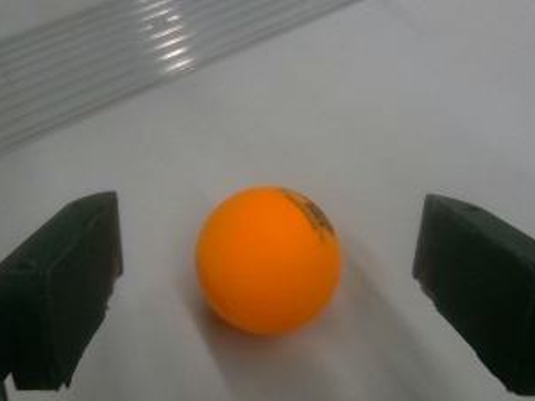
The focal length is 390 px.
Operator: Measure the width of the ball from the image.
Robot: Probably around 38 mm.
